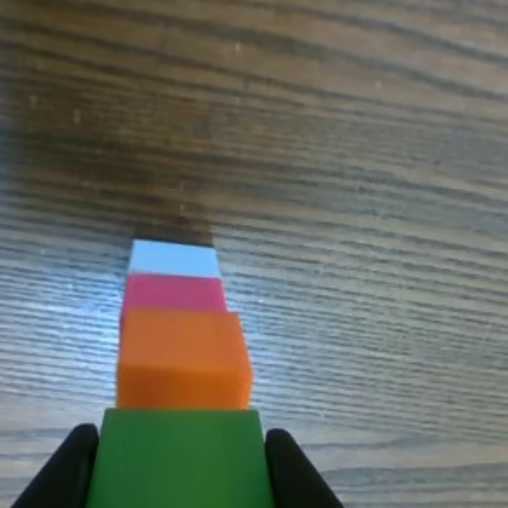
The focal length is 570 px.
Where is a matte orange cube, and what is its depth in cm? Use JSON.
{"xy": [181, 364], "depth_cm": 10.8}
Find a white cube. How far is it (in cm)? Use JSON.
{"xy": [172, 257], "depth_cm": 16.7}
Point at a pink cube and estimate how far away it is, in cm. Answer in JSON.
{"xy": [172, 293], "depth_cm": 13.8}
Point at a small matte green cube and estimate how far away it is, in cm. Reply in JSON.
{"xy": [181, 477], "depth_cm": 7.9}
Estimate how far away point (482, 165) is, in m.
0.170
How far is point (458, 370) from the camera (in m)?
0.196
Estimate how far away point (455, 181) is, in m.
0.172
